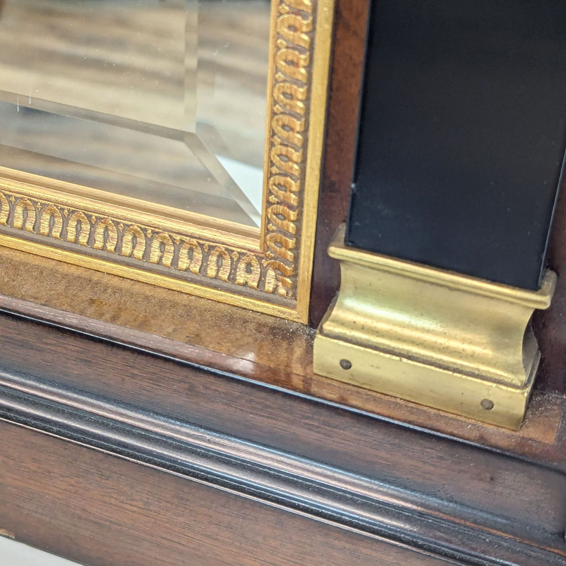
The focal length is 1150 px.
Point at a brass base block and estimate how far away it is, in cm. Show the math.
Position in the image: (431, 335)
Edge pixels: (329, 308), (536, 366)
Span in the image = √((536 − 329)² + (366 − 308)²) = 215 px
Physical span ≈ 7.0 cm
Distance from the camera = focal length × physical span ÷ span in the image = 1150 × 7.0 ÷ 215 = 37.4 cm
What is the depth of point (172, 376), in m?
0.41
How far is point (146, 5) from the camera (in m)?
0.39
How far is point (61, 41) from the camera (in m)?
0.41
